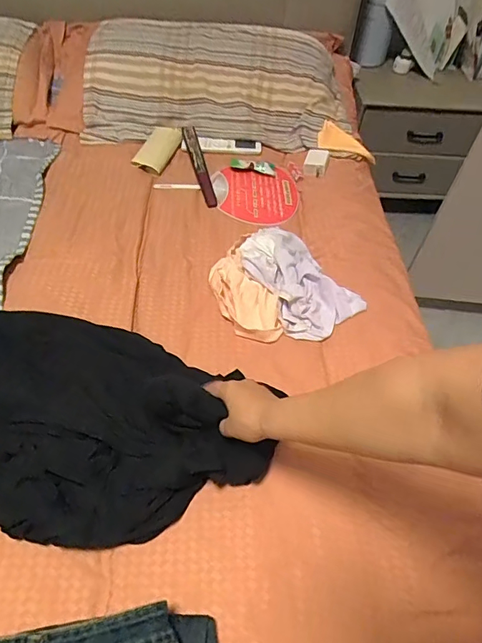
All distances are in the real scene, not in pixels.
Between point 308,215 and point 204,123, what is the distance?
1.299 feet

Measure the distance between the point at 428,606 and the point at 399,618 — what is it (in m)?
0.040

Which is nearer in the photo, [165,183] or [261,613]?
[261,613]

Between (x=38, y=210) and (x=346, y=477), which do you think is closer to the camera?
(x=346, y=477)

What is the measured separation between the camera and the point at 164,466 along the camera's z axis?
0.572 meters

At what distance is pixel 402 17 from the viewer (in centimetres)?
154.4

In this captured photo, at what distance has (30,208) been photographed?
2.998ft

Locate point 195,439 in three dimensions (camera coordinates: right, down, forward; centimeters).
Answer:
(-6.0, 15.7, 59.0)

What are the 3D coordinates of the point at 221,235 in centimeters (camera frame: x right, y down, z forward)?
(-4.1, -18.0, 93.2)

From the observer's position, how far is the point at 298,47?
48.86 inches

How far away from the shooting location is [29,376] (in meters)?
0.667

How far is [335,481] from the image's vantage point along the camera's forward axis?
0.618 metres

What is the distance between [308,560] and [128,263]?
0.598 meters

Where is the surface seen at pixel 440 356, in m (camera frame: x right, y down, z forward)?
(0.153, 0.027, 0.341)

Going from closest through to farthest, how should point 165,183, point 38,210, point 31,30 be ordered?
1. point 38,210
2. point 165,183
3. point 31,30

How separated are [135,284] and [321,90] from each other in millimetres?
784

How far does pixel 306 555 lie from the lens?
1.816 feet

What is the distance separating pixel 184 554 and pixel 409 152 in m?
1.536

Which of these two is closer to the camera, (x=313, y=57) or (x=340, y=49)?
(x=313, y=57)

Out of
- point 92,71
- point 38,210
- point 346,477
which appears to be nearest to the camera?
point 346,477

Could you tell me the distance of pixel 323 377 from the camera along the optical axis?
732mm

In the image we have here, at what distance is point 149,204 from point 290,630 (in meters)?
0.813

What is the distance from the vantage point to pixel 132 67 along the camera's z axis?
3.852ft
